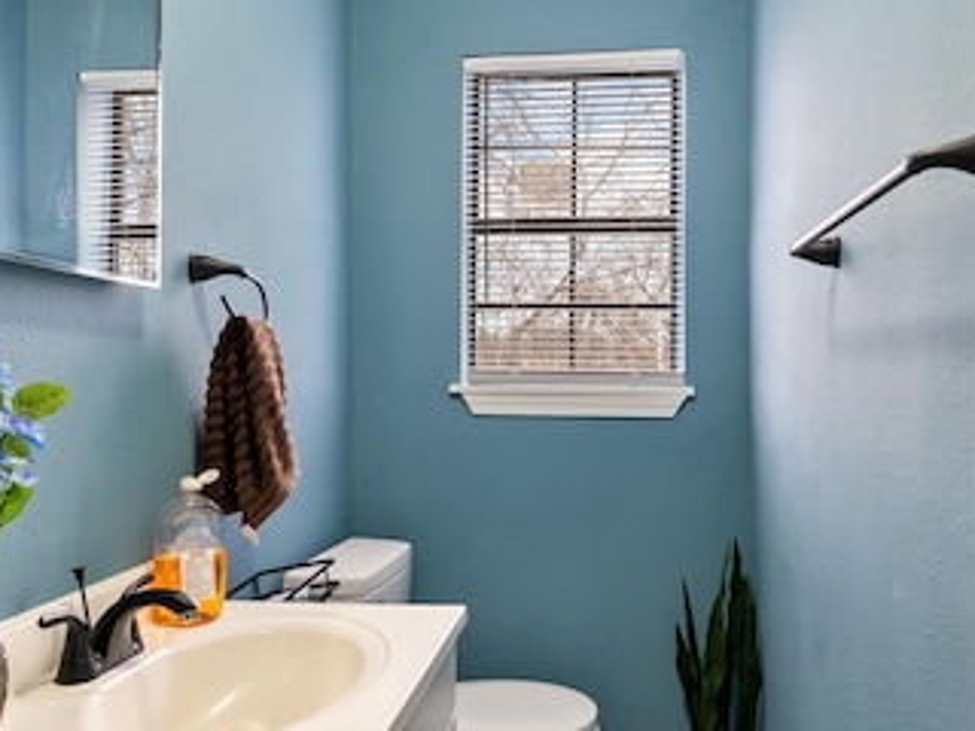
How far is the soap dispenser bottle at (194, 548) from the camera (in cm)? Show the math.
Endpoints: (190, 474), (190, 626)
Actual size ≈ 24.2 cm
Size in pixels = 626 - 474 = 152 px
Focal length ≈ 890 px
Depth = focal length * actual size / size in pixels = 890 * 24.2 / 152 = 141.7 cm
